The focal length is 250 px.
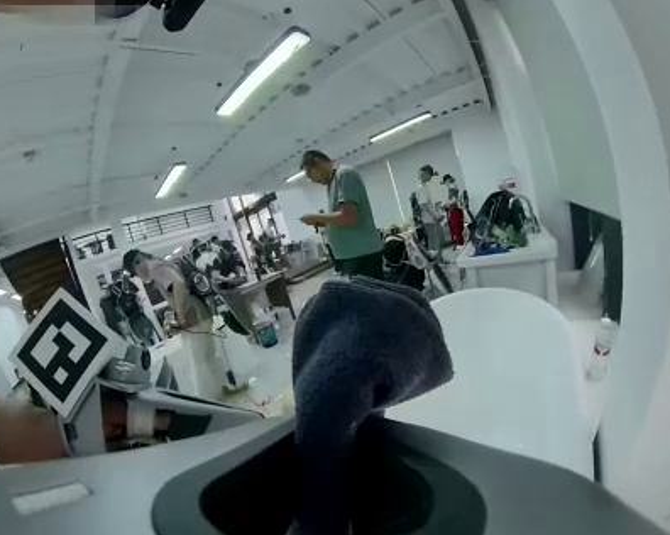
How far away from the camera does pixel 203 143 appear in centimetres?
326.5

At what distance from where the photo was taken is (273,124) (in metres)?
3.460

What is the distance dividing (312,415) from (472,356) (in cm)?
119.3

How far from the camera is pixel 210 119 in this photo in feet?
9.071

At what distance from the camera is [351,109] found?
3.749 meters

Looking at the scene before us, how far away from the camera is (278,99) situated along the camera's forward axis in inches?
113.32

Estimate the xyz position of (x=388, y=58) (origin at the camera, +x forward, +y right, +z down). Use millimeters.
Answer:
(2609, 645, -2505)

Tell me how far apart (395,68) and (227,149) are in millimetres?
2684

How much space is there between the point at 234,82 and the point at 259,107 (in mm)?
702

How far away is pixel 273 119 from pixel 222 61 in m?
1.455

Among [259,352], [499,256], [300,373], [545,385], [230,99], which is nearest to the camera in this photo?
[300,373]

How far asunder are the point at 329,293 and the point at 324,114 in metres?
4.283

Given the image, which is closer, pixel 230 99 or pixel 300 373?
pixel 300 373

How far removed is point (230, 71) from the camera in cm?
208.8

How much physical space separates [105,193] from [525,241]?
5206 millimetres

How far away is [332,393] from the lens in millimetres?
75

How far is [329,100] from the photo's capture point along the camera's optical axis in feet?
10.847

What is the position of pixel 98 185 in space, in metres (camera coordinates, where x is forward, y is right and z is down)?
(2.681, -3.207, -1.206)

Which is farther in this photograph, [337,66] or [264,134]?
[264,134]

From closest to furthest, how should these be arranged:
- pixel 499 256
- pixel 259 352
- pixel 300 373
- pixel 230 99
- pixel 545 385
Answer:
pixel 300 373, pixel 545 385, pixel 499 256, pixel 230 99, pixel 259 352

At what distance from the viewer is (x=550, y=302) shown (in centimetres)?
109.4

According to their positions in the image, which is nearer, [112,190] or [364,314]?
[364,314]

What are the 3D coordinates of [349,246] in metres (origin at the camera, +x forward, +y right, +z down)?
(1.619, 0.091, -0.135)
